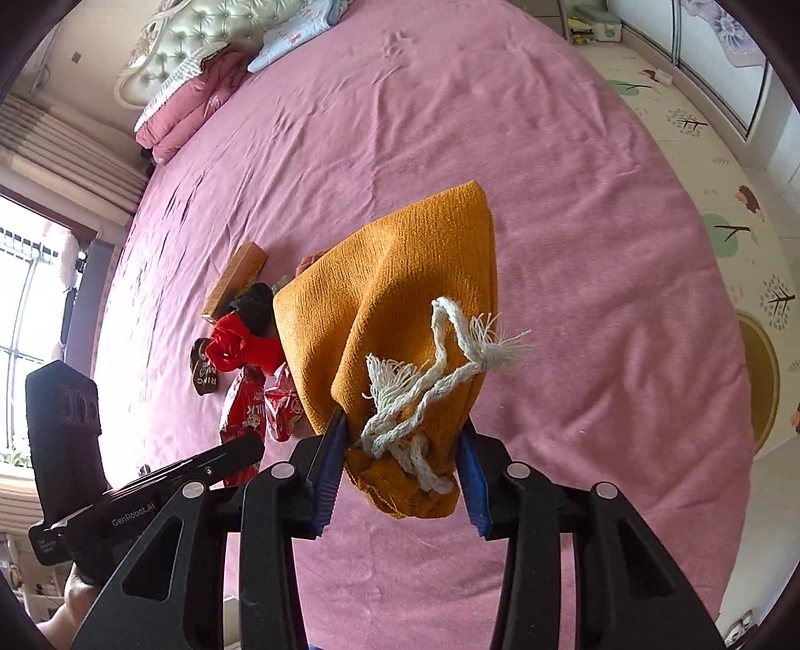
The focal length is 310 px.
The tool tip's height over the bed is 13 centimetres.
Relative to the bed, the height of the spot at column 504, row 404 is 0 centimetres.
